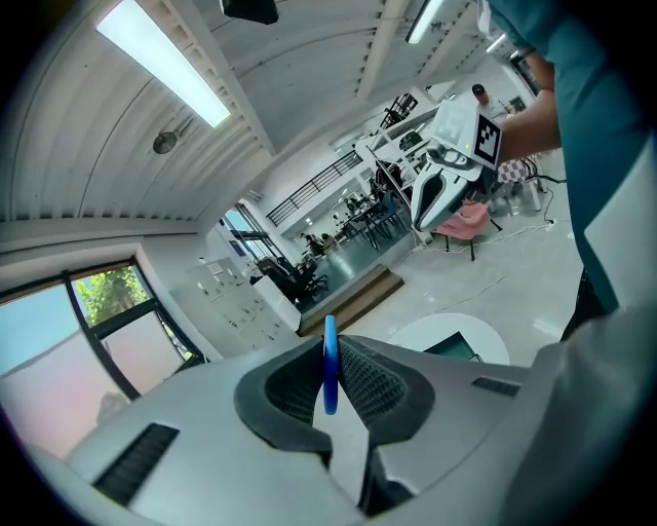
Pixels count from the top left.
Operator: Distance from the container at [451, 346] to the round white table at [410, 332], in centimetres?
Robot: 21.6 cm
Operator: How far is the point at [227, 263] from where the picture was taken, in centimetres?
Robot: 220.3 cm
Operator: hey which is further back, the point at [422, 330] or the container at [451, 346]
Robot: the point at [422, 330]
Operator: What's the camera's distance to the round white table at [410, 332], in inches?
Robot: 25.8 in
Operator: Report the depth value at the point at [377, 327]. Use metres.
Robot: 1.924 m
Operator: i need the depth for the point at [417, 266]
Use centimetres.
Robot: 239.7 cm
